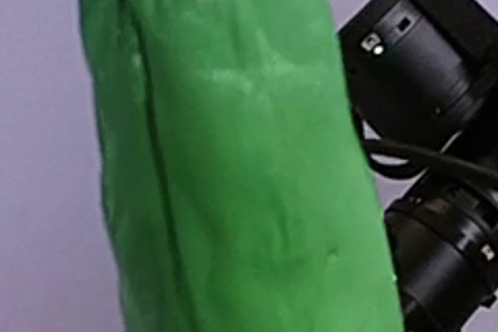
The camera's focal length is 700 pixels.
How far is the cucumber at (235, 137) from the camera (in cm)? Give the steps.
Actual size ≈ 2.3 cm
Endpoints: (103, 162), (350, 117)
Size in the image = √((350 - 103)² + (162 - 117)²) = 251 px
Depth = focal length × actual size / size in the image = 700 × 2.3 / 251 = 6.4 cm
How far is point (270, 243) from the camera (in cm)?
6.0
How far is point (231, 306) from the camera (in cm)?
6.0
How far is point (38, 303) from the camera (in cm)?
71.1
